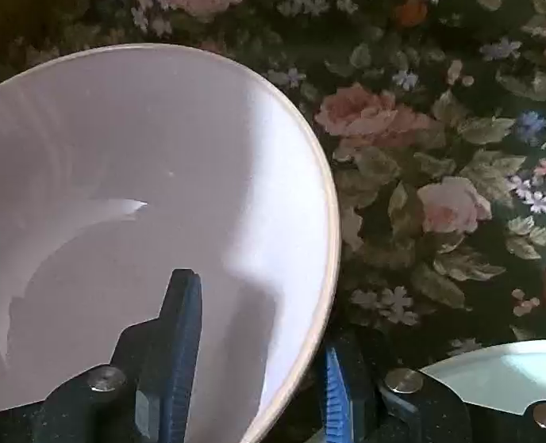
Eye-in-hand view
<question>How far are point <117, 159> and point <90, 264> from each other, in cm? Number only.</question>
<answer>3.9</answer>
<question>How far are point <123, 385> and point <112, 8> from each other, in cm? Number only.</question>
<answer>27.3</answer>
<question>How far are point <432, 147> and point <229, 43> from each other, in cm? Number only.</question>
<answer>13.9</answer>
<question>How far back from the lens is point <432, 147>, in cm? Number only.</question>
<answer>23.9</answer>
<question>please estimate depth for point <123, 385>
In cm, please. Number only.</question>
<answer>7.7</answer>
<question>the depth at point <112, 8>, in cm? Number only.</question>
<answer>28.1</answer>
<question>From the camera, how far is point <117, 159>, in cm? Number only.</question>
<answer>17.0</answer>
